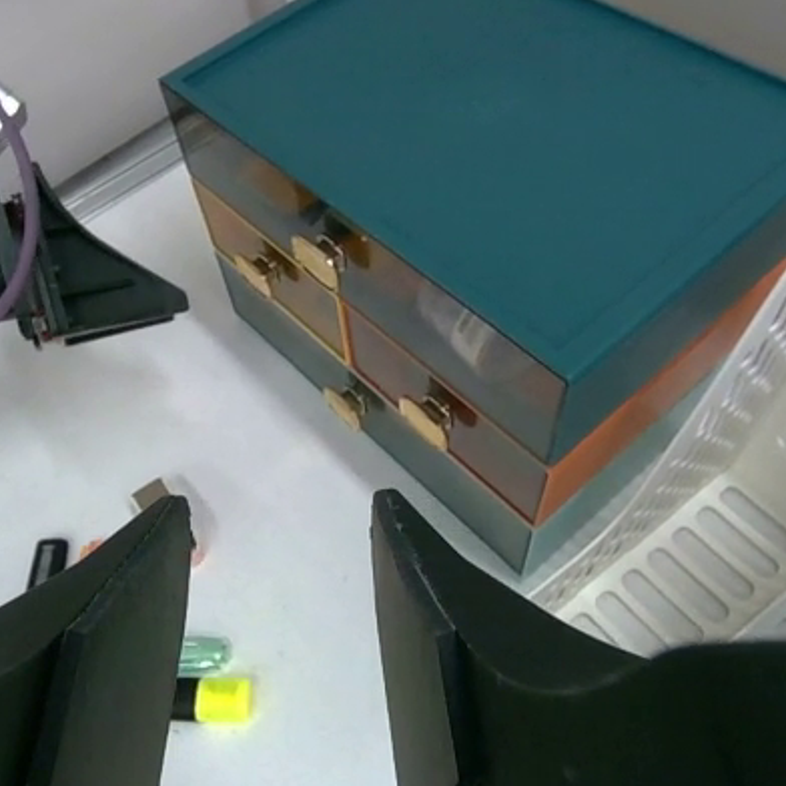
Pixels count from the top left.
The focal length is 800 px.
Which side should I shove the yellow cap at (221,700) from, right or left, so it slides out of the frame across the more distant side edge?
Left.

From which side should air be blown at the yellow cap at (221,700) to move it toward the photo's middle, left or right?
Left.

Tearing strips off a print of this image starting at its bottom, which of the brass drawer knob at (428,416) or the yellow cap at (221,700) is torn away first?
The yellow cap.

